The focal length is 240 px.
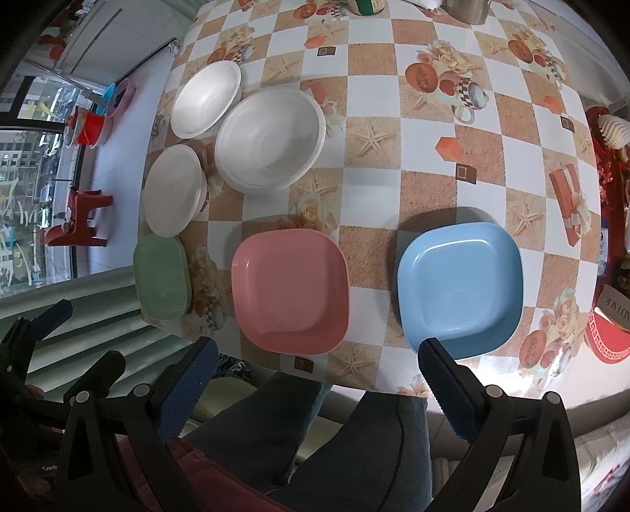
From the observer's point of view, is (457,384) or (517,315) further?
(517,315)

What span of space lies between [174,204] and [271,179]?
140 millimetres

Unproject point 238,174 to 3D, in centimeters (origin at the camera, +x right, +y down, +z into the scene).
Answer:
(-8.7, -10.9, 25.9)

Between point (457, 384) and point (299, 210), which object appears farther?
point (299, 210)

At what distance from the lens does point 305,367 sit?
29.2 cm

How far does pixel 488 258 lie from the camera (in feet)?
0.694

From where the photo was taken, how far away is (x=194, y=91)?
25.1 cm

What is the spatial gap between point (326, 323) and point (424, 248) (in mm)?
135

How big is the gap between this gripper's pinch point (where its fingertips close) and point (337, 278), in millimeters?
138

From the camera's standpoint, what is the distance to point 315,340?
0.272 metres

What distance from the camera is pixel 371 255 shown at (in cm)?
25.5

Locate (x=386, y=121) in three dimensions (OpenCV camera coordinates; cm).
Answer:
(8.2, -16.7, 23.3)

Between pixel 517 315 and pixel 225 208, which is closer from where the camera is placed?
pixel 517 315

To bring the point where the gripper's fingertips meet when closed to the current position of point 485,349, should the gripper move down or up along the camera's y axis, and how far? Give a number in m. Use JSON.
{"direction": "down", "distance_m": 0.052}

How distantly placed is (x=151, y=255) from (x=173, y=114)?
0.729 ft

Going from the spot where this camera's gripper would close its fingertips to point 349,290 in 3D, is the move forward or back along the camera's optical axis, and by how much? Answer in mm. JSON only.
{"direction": "forward", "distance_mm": 117}

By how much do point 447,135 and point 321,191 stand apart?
16.1cm

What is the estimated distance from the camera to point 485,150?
198mm

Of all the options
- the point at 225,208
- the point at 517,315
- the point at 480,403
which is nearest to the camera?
the point at 480,403

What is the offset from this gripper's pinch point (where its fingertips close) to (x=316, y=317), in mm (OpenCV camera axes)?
(2, 20, 151)

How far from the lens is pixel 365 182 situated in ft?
0.818

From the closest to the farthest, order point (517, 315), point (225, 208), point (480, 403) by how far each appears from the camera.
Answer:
point (480, 403)
point (517, 315)
point (225, 208)

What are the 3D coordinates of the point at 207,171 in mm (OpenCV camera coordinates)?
(-138, -125, 277)

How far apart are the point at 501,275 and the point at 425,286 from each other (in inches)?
3.64

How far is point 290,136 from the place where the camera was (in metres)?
0.252

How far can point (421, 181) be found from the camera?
8.95 inches

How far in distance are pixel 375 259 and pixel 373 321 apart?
6.9 cm
